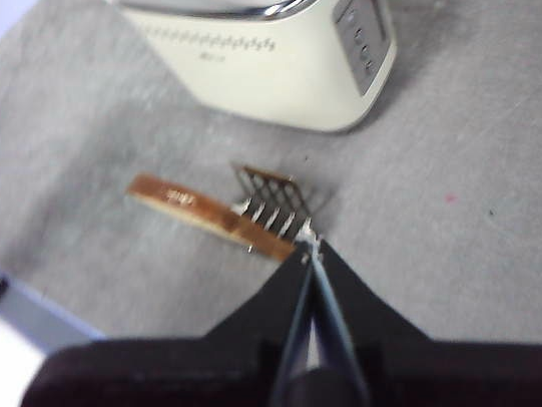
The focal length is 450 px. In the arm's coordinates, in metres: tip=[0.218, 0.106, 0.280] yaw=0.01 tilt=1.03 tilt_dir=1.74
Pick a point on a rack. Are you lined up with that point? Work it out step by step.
Rack: pixel (267, 198)
Going straight down, the gripper lands: below the picture
Offset right in the picture ~ -0.120 m
Offset up in the picture ~ 0.205 m
Picture right, in the arm's axes = (cos(yaw), sin(yaw)) = (cos(0.01), sin(0.01)) = (1.000, 0.010)
Picture up, in the arm's axes = (-sin(yaw), cos(yaw)) = (-0.010, 1.000)
Move = offset right * picture right + offset up * picture up = -0.120 * (1.000, 0.010) + 0.205 * (-0.010, 1.000) = (-0.122, 0.204) m
Target = tip + move = (0.218, 0.106) + (-0.122, 0.204) = (0.096, 0.310) m
Distance to move = sqrt((-0.122)**2 + 0.204**2) = 0.238 m
Lined up (within 0.02 m)? 0.238 >= 0.02, so no
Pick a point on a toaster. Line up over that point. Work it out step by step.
Toaster: pixel (265, 46)
Going straight down, the gripper lands: below the picture
Offset right in the picture ~ -0.072 m
Offset up in the picture ~ 0.258 m
Picture right, in the arm's axes = (cos(yaw), sin(yaw)) = (cos(0.01), sin(0.01)) = (1.000, 0.010)
Picture up, in the arm's axes = (-sin(yaw), cos(yaw)) = (-0.010, 1.000)
Move = offset right * picture right + offset up * picture up = -0.072 * (1.000, 0.010) + 0.258 * (-0.010, 1.000) = (-0.075, 0.257) m
Target = tip + move = (0.218, 0.106) + (-0.075, 0.257) = (0.143, 0.363) m
Distance to move = sqrt((-0.075)**2 + 0.257**2) = 0.268 m
Lined up to begin with (within 0.02 m)? 0.268 >= 0.02, so no
